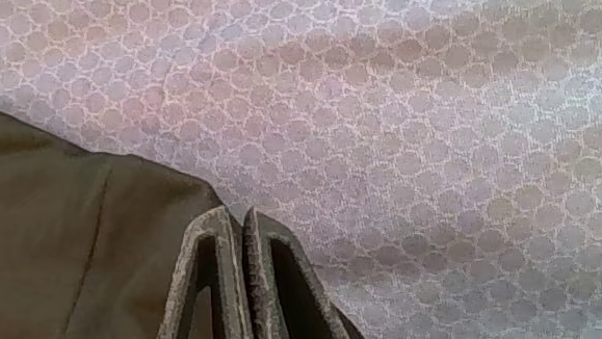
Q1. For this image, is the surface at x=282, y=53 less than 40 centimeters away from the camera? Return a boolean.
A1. True

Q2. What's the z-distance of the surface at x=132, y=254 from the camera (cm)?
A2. Maybe 20.4 centimeters.

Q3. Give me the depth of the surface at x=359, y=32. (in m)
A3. I'd estimate 0.212 meters.

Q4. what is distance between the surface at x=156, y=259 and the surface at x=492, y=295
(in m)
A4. Roughly 0.100 meters.

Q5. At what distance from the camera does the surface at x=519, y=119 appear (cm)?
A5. Estimated at 20.8 centimeters.

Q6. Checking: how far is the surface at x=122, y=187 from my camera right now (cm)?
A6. Estimated at 20.5 centimeters.

